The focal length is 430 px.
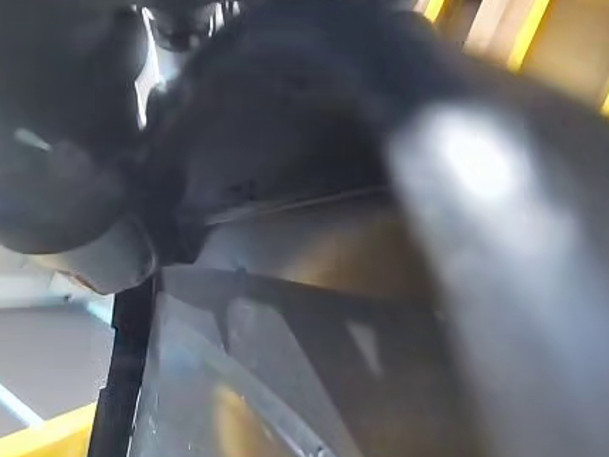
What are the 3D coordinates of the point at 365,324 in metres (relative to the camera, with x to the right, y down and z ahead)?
(0.009, 0.015, 0.067)

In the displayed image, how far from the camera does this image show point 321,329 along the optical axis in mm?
71

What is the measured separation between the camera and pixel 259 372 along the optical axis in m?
0.08

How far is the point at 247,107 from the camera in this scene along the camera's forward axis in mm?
69

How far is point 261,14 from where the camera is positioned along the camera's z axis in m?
0.07

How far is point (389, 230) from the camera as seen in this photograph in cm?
6.6

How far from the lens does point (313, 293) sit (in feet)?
0.24

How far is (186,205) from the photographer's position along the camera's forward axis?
77 millimetres

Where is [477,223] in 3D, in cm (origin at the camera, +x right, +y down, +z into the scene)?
(1.9, -0.1, 5.2)

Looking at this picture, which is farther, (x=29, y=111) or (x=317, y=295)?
(x=317, y=295)

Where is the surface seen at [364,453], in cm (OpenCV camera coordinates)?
(0.9, 3.5, 6.9)

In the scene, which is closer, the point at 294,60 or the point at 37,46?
the point at 37,46

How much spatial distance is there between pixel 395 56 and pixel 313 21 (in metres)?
0.01

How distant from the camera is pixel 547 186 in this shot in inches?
2.02

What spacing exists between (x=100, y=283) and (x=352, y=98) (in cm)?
5.8

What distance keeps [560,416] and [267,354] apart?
0.04m

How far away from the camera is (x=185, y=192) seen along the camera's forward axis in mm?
76

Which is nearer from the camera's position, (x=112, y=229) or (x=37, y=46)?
(x=37, y=46)

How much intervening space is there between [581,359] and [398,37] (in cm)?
4.5

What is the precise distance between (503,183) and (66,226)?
0.06 m
